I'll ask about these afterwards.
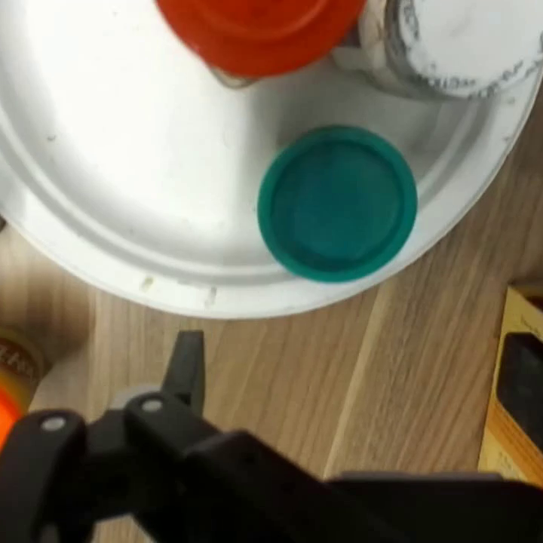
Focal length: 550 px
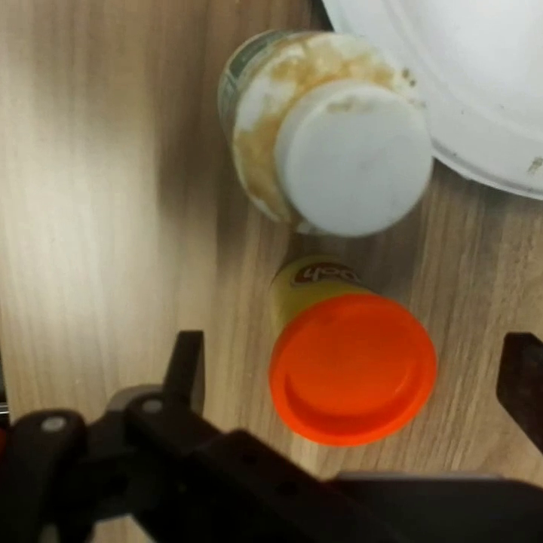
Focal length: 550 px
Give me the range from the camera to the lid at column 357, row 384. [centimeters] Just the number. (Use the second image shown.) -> 17.1
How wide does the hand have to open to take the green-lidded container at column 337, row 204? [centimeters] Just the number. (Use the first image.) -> 5.0
